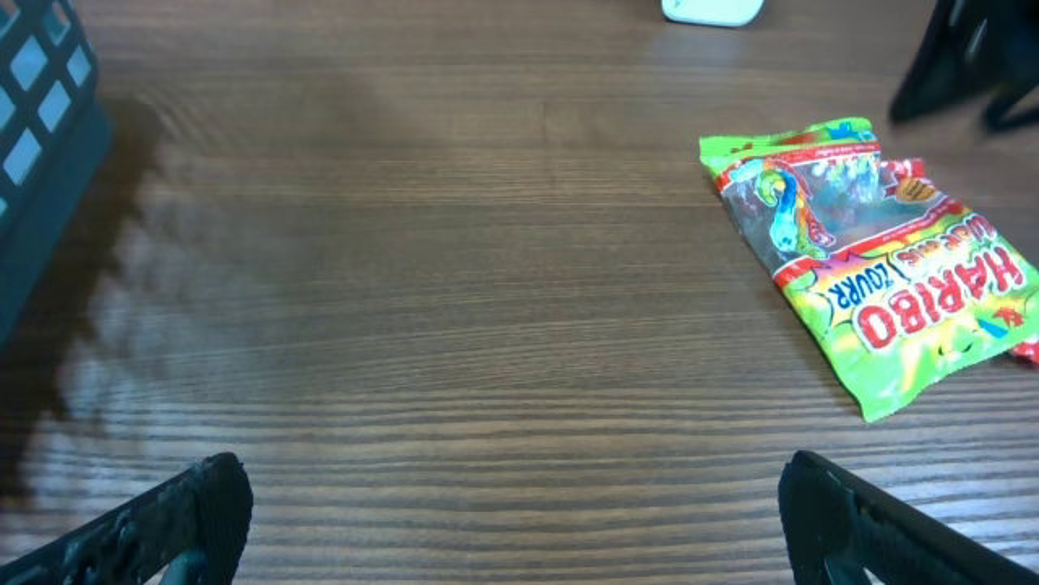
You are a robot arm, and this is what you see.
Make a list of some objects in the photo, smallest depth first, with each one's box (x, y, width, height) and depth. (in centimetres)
- dark teal plastic basket: [0, 0, 112, 343], 25.3 cm
- green candy bag: [701, 119, 338, 303], 28.3 cm

